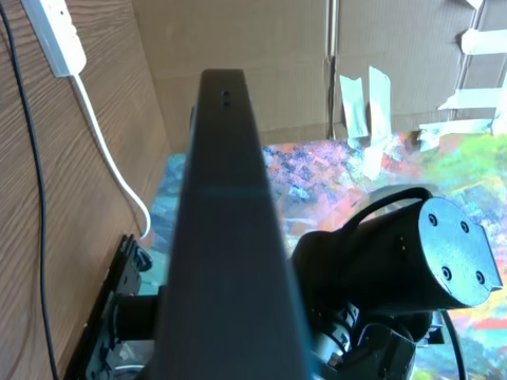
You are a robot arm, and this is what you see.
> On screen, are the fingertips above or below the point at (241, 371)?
above
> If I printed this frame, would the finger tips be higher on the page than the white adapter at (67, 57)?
no
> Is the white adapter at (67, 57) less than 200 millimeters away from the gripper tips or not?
no
